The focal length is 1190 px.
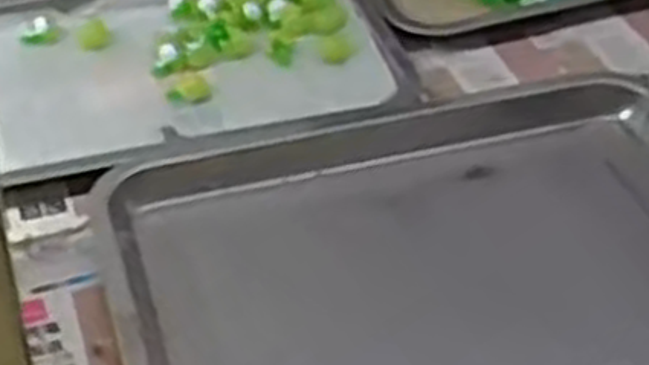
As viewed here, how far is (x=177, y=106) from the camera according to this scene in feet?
2.471

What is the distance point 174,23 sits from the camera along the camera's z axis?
80.4 centimetres

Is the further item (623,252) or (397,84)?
(397,84)

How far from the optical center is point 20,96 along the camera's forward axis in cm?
77.3

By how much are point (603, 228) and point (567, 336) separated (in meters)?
0.065

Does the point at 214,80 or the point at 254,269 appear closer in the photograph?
the point at 254,269

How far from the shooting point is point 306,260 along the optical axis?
675mm

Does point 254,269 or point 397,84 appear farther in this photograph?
point 397,84

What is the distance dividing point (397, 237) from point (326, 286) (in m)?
0.055

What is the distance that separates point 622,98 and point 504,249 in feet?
0.406

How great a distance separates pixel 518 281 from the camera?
664 mm

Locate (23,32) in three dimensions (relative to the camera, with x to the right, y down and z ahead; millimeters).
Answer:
(-207, -103, 804)

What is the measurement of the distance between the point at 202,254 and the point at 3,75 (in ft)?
0.768

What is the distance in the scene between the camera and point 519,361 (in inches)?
25.50

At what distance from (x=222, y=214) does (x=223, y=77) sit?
13.7cm

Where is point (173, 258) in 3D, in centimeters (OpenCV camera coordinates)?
(-8.1, 4.1, 63.3)

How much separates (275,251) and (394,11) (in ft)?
0.734

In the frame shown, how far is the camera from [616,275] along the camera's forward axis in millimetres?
650

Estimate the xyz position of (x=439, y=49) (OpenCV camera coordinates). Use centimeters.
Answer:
(7.5, -8.8, 79.8)

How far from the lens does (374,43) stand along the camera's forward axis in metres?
0.781

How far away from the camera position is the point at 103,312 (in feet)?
1.996
